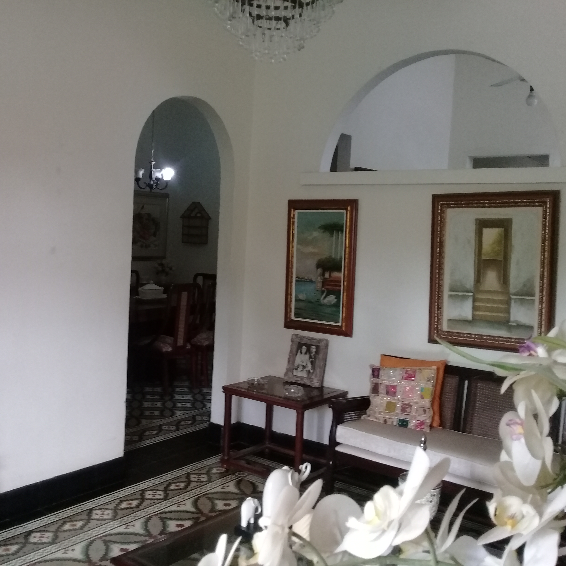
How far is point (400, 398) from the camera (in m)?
3.944
